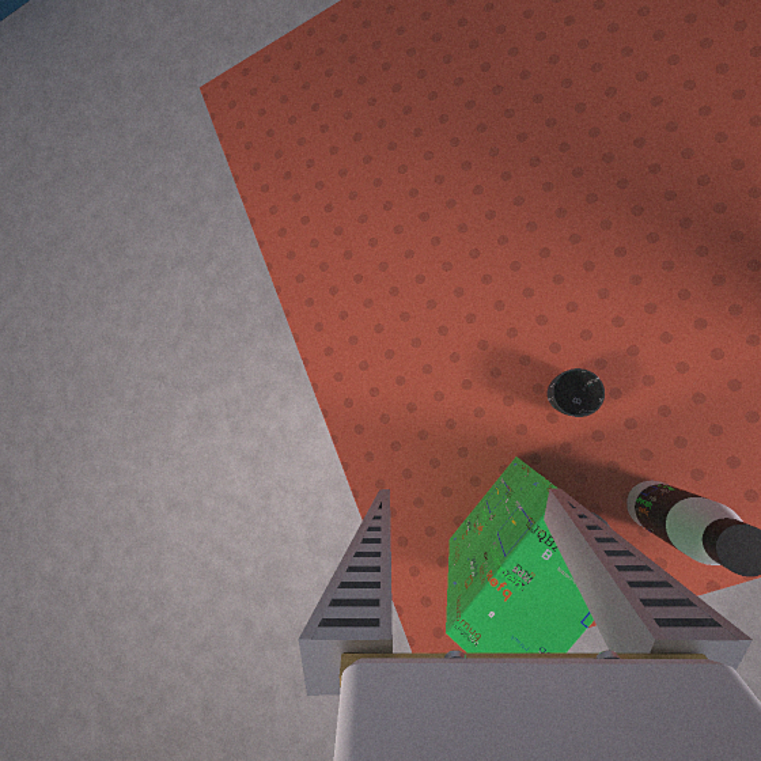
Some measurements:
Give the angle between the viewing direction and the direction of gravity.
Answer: 12 degrees
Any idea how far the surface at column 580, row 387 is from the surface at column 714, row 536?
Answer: 14.2 cm
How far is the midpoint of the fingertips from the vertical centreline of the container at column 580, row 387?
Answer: 11.0 cm
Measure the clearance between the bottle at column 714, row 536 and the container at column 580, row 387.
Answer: 7.5 cm
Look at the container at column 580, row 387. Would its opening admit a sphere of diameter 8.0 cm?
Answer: no
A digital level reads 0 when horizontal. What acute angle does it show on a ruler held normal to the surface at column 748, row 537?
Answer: 90 degrees
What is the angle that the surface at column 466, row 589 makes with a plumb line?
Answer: 0 degrees
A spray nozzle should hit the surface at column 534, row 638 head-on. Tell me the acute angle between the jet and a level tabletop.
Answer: 90 degrees
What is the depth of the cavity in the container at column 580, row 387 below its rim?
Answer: 2.7 cm
